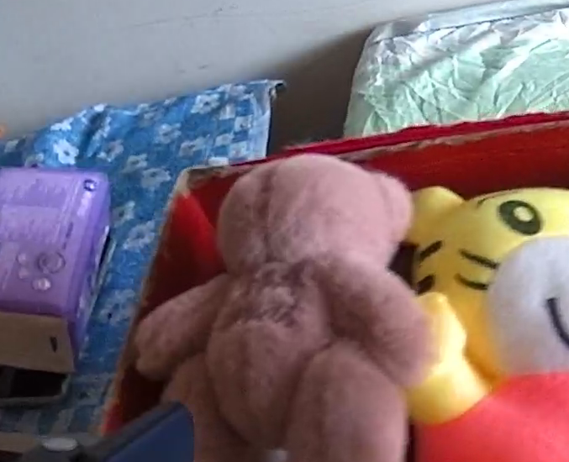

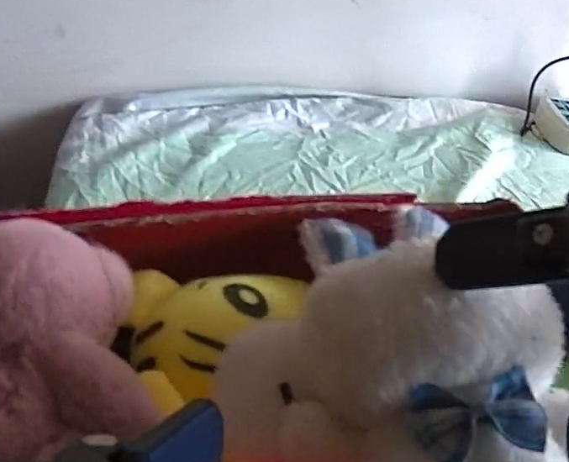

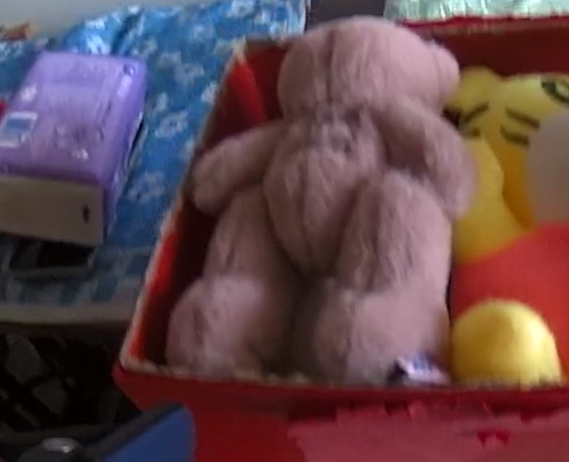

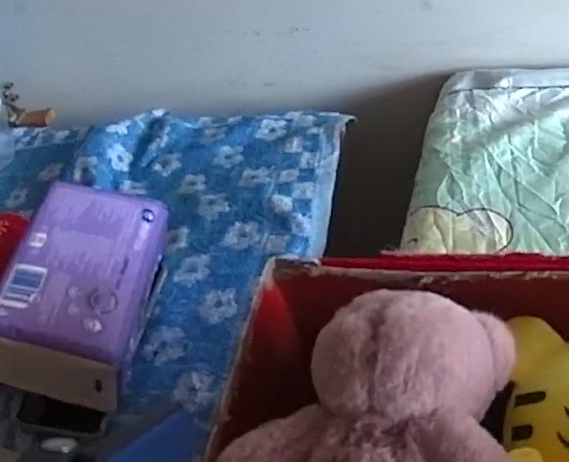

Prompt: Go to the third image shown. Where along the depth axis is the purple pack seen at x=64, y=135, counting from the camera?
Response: 39.7 centimetres

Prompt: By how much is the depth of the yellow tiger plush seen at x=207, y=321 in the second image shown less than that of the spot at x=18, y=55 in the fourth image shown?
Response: 56.5 centimetres

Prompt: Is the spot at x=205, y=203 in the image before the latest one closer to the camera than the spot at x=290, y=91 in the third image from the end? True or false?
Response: true

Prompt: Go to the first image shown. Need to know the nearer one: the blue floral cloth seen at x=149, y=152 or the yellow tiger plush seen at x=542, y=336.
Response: the yellow tiger plush

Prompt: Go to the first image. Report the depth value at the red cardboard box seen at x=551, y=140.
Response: 24.6 centimetres

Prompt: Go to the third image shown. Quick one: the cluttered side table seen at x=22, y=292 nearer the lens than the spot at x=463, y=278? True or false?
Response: false

